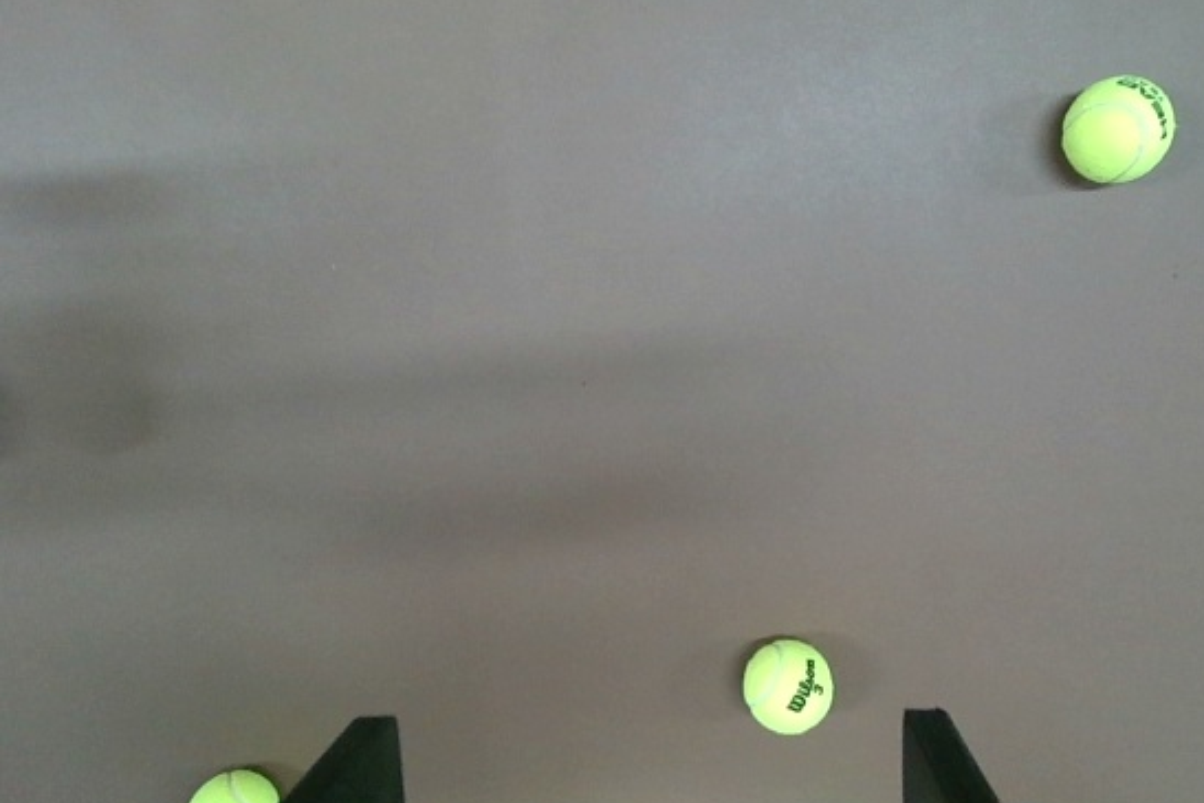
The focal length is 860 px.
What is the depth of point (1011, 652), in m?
0.669
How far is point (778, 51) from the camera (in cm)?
57.2
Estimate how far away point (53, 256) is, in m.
0.615
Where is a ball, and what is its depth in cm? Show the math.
Location: (1117, 126)
Edge pixels: (1096, 85), (1140, 174)
Size in the image = √((1140 − 1096)² + (174 − 85)²) = 99 px
Actual size ≈ 6.2 cm
Depth = focal length × actual size / size in the image = 860 × 6.2 / 99 = 53.9 cm
